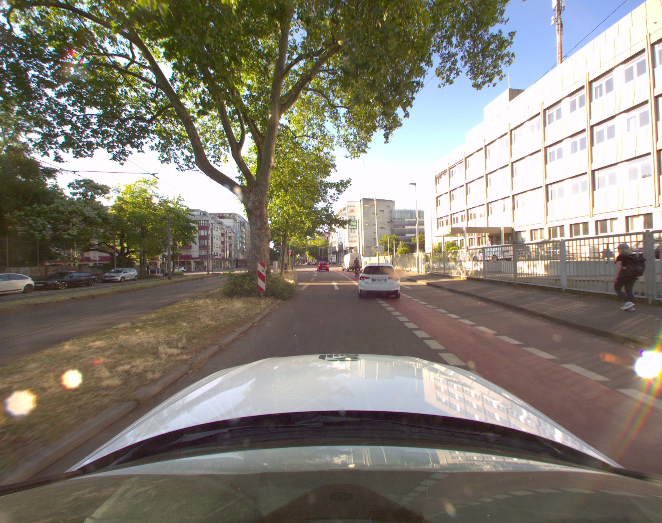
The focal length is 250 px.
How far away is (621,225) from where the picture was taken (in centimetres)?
2386

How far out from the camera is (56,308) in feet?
33.1

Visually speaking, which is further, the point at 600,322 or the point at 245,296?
the point at 245,296

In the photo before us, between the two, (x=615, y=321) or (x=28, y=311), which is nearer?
(x=615, y=321)

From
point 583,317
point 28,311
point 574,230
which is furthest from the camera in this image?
point 574,230

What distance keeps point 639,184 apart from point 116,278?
52253 mm

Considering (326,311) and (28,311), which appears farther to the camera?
(28,311)

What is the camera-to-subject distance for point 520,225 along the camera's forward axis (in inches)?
1352

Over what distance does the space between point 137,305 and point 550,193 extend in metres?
41.4

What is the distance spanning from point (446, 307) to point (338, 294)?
4.75m

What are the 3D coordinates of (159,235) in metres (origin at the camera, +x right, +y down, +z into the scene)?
(-25.25, -3.49, 35.45)

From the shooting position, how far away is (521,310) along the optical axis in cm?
748

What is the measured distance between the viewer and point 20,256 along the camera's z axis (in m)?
22.5

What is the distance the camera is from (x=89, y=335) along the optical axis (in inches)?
199

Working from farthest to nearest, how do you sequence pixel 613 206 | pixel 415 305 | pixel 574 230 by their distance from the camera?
pixel 574 230 > pixel 613 206 > pixel 415 305

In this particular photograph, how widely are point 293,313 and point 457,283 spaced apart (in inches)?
427

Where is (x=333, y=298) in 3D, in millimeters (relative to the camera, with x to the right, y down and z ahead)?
(-103, 1559, 10272)

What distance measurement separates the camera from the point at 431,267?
71.0 feet

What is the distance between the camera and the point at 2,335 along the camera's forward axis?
238 inches

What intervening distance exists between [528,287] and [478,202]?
36.5 m

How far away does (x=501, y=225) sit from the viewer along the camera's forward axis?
3756 centimetres

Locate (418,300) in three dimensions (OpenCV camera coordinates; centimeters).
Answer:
(315, 153, 943)

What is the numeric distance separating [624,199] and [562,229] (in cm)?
746
